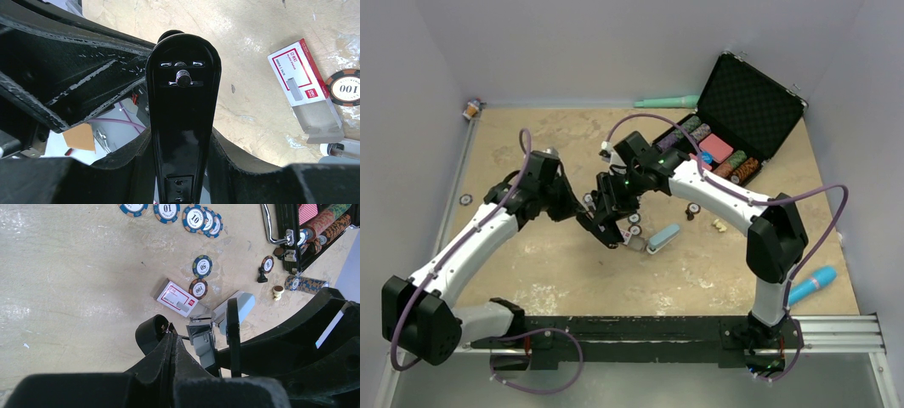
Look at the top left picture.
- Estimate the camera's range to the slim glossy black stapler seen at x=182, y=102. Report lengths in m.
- I'd say 0.098 m.
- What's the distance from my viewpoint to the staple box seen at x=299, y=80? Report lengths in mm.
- I'd say 201 mm.
